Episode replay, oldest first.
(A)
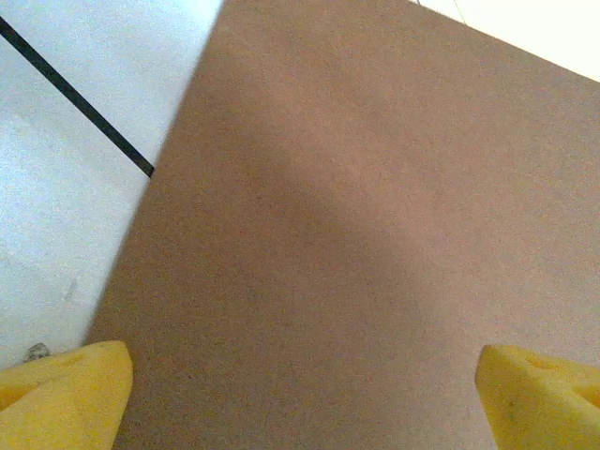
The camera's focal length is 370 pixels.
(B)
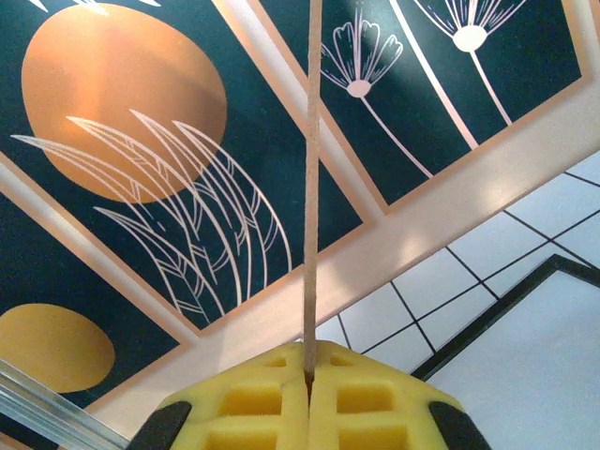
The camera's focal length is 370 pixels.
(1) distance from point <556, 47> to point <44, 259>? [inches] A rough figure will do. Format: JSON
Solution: {"value_in": 29}
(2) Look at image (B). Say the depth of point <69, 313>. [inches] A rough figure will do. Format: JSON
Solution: {"value_in": 21}
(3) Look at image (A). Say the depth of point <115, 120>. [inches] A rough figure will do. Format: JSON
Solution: {"value_in": 4}
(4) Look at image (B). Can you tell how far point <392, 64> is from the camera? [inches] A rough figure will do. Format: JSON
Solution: {"value_in": 18}
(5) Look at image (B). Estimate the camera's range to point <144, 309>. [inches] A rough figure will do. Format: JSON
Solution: {"value_in": 22}
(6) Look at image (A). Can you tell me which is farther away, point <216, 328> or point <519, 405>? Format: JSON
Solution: {"value": "point <216, 328>"}
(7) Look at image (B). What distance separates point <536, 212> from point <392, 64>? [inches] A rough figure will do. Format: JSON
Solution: {"value_in": 11}
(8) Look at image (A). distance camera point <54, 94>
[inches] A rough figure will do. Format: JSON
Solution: {"value_in": 4}
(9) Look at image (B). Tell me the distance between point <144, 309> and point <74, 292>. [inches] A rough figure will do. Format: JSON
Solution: {"value_in": 4}
